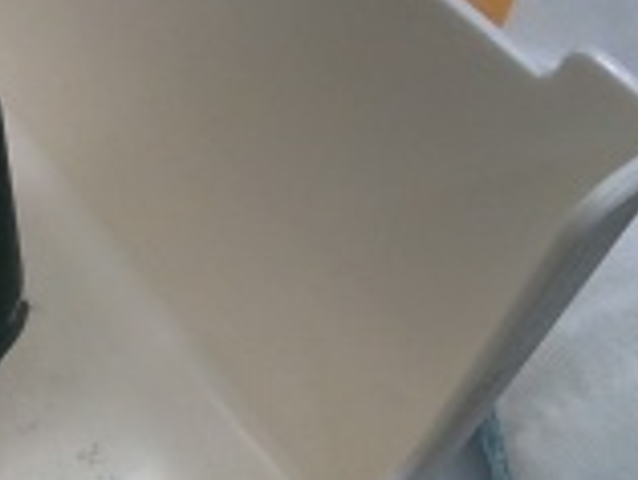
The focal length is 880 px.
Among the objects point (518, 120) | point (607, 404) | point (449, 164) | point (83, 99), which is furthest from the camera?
point (83, 99)

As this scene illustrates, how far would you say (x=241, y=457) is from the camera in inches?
8.05

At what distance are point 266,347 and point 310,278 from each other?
31 millimetres

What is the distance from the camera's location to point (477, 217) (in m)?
0.13

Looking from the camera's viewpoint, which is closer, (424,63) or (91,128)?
(424,63)

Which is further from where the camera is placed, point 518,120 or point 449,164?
point 449,164

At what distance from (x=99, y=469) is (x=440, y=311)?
96mm

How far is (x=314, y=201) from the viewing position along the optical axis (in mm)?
160

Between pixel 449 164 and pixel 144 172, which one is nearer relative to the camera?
pixel 449 164

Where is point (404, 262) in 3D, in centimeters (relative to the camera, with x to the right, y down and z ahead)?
(1.4, 0.4, 14.8)

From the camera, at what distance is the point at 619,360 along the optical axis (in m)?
0.18

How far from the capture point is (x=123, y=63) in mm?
189

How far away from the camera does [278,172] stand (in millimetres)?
164

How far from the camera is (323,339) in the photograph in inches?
6.89

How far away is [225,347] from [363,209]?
7.2 cm

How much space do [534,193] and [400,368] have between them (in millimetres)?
61

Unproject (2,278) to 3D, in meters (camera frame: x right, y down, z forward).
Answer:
(-0.036, 0.004, 0.099)

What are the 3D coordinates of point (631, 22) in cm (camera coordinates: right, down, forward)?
(8.4, -5.8, 23.8)

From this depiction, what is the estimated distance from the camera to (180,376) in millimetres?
214

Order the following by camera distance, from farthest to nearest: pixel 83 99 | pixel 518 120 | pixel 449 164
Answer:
pixel 83 99 → pixel 449 164 → pixel 518 120

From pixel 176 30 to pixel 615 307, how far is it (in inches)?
4.10

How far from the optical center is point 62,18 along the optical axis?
201 mm

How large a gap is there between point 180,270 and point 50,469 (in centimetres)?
5.4
